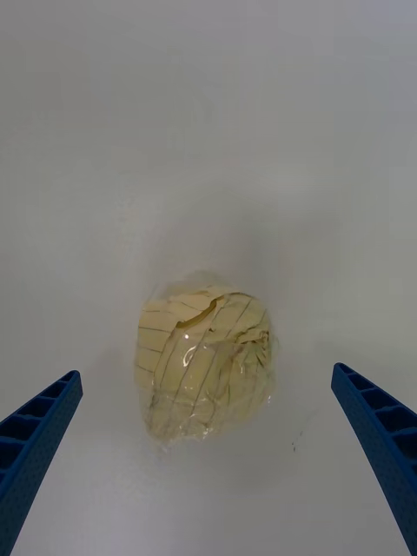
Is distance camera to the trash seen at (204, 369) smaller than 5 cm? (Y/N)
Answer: N
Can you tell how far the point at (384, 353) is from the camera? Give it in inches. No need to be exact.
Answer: 8 in
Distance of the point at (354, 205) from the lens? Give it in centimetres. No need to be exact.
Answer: 19 cm
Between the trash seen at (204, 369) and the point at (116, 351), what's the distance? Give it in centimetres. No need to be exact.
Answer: 7 cm
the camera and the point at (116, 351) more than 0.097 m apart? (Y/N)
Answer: Y
